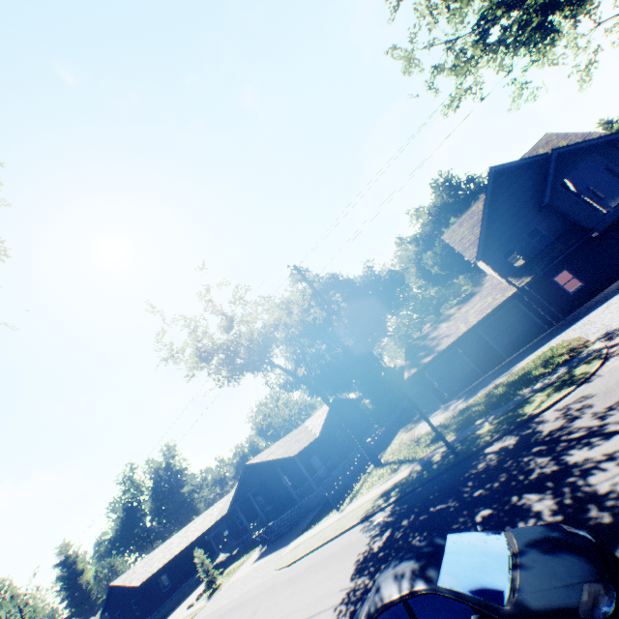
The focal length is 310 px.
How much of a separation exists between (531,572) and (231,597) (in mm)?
24023

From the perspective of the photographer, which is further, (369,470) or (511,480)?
(369,470)

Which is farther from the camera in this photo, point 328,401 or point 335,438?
point 335,438

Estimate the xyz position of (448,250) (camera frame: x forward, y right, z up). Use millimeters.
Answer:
(53469, 23977, 10276)

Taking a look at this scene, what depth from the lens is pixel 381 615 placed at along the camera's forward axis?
17.1 ft

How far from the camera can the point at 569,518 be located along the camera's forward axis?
6340mm

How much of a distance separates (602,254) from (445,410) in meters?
14.8

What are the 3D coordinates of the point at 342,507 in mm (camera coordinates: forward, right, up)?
(20406, 2200, -13041)

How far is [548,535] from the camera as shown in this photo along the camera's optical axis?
4.90 metres

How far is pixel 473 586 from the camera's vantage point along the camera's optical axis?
4.59 meters

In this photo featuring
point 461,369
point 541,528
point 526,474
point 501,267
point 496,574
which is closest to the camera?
point 496,574

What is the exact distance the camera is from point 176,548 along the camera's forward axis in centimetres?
4153

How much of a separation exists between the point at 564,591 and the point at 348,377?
1965 inches

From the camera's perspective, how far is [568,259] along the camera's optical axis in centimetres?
2136

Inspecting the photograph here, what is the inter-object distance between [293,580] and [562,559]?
14.9m

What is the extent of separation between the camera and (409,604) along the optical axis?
16.3 ft

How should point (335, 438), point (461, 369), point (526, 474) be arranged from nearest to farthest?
point (526, 474), point (461, 369), point (335, 438)

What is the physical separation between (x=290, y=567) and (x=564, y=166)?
2989 centimetres

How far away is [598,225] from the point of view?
19.7 metres

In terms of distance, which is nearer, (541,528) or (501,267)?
(541,528)

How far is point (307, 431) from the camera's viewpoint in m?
33.8

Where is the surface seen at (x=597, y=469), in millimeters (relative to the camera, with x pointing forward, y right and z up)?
(6961, 6471, -3600)

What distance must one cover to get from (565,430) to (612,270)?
17.5 meters
